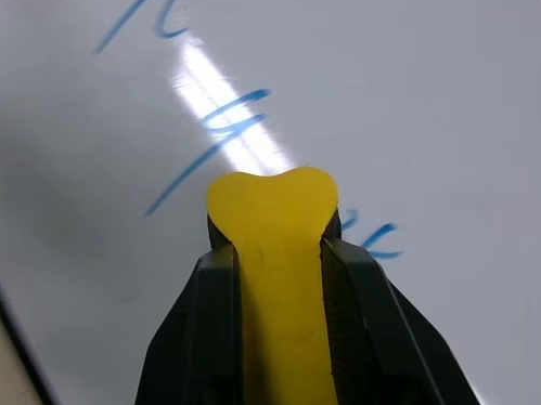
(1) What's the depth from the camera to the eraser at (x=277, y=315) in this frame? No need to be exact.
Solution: 9 centimetres
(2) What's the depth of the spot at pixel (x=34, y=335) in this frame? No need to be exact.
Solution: 15 centimetres
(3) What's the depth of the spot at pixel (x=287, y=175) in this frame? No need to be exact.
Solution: 11 centimetres
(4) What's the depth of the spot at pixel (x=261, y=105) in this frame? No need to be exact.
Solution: 18 centimetres
